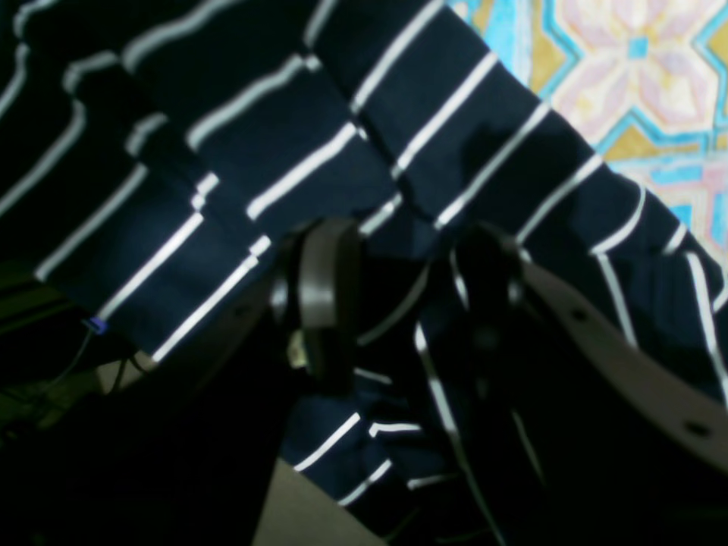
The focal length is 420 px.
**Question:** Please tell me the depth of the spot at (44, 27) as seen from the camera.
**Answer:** 151 mm

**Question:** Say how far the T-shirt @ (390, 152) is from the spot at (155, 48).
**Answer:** 83 mm

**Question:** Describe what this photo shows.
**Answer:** A crumpled piece of dark navy fabric with thin white stripes fills most of the view, lying partly over a surface with a colorful floral pattern. Dark, blurry gripper parts stick up from the bottom of the picture. A bit of plain grayish floor shows near the lower left.

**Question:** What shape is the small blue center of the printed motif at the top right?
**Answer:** Roughly square

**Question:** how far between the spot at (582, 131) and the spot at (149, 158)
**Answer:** 163 mm

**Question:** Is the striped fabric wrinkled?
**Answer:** Yes, it is bunched up with many folds.

